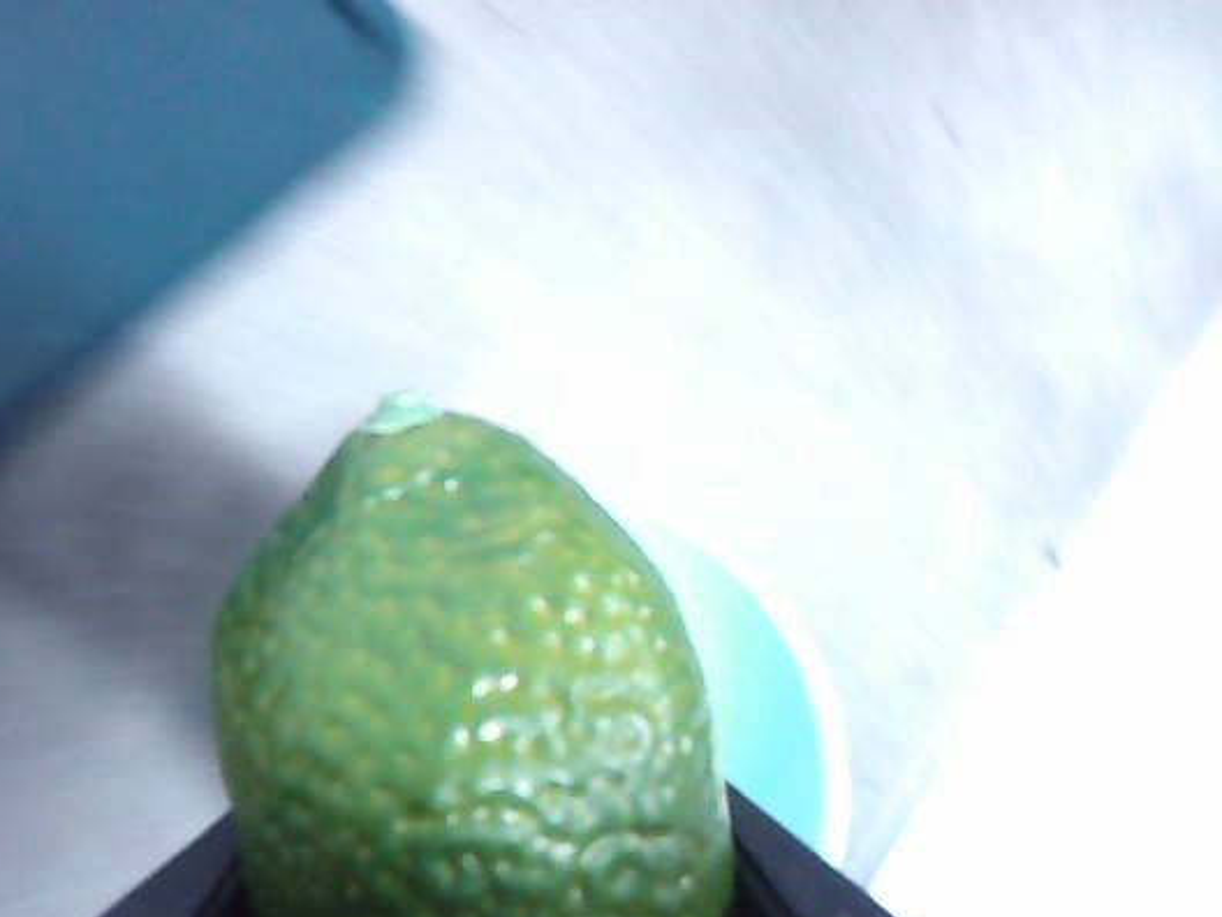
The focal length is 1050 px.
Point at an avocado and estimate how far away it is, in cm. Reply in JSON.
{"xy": [477, 790], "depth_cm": 7.8}
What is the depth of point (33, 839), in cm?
23.5
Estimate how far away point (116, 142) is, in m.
0.28
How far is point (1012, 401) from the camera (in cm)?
35.0
